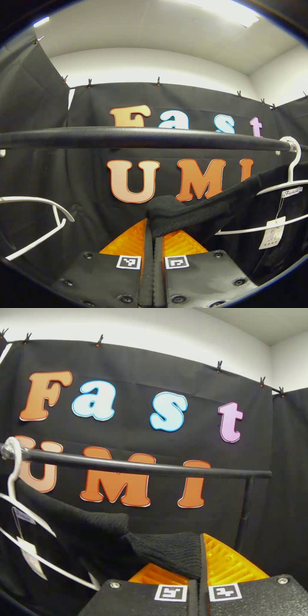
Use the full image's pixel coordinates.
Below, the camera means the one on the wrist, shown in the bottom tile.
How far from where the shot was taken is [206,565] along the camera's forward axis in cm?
9.1

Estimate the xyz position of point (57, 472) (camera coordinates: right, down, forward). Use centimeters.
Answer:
(-51.7, 7.2, 90.0)

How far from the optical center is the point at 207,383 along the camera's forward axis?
1126 millimetres

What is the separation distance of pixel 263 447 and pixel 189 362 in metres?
0.894

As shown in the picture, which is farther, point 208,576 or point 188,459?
point 188,459

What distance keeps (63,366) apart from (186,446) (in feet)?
3.110

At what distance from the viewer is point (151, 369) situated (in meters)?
1.038

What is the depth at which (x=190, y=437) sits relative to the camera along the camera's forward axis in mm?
1066

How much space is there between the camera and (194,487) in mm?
1068

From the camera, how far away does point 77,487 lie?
3.039 ft

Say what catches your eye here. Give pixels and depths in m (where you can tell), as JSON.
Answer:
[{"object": "rail", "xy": [99, 462], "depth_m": 0.259}, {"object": "garment", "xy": [164, 550]}]

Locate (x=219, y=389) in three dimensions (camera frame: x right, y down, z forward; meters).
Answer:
(0.434, -0.566, 1.146)

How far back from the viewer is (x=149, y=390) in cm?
103.3

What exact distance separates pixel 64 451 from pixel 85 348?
0.742 metres

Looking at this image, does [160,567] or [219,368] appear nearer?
[160,567]

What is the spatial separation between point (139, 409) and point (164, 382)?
0.264 meters

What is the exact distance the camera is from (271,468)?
1.225 metres

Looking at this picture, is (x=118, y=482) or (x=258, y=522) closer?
(x=118, y=482)
